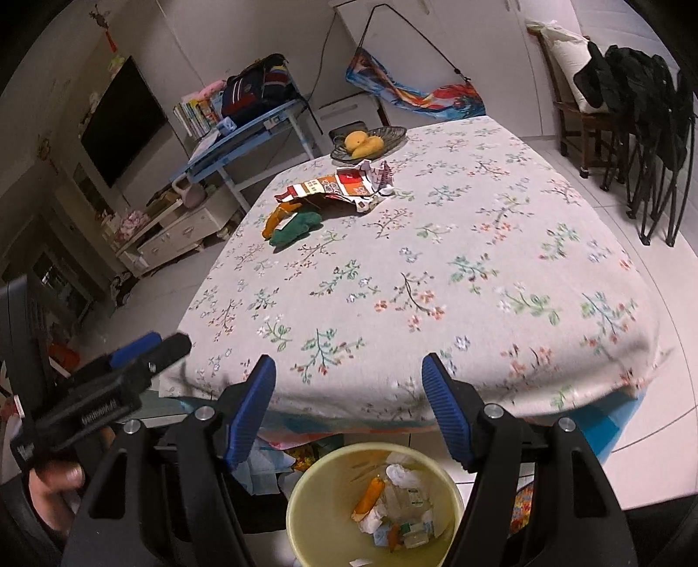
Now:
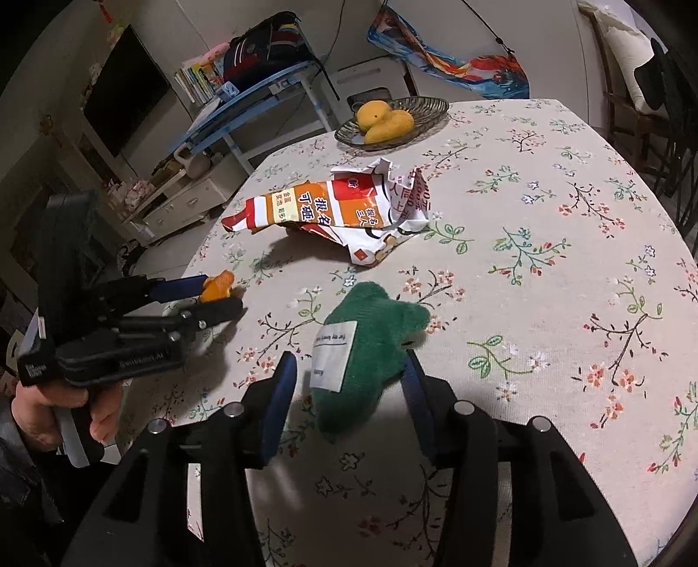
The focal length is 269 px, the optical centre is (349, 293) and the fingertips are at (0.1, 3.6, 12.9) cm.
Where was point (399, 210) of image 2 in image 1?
[378, 182]
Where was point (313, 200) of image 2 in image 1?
[330, 183]
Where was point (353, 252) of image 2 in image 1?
[357, 203]
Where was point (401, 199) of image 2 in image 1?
[378, 176]
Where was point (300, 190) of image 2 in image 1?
[321, 179]
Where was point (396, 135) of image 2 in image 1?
[372, 152]
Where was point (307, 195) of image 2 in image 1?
[326, 181]
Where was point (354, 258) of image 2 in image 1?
[358, 206]
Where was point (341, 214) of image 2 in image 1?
[345, 190]
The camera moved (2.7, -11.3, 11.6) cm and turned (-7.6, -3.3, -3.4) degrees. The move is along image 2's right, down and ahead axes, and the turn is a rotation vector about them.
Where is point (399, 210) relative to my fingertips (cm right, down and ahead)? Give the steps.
Match in image 1: (378, 182)
Lens distortion: too large to triangulate
Depth by eye ~ 16.0 cm
Right of the camera ~ 3.2 cm
Down from the camera ~ -5.2 cm
Offset = (right, down, depth) - fingertips = (3.2, -5.2, 16.0) - (0.1, 3.6, 12.9) = (3.1, -8.8, 3.1) cm
Between the fingers? no
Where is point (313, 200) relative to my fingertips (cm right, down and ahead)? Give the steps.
Match in image 1: (330, 183)
Lens distortion: too large to triangulate
Depth by eye ~ 17.3 cm
Right of the camera ~ -2.4 cm
Down from the camera ~ -6.2 cm
Offset = (right, down, depth) - fingertips = (-2.4, -6.2, 17.3) - (0.1, 3.6, 12.9) = (-2.5, -9.8, 4.4) cm
Between the fingers? no
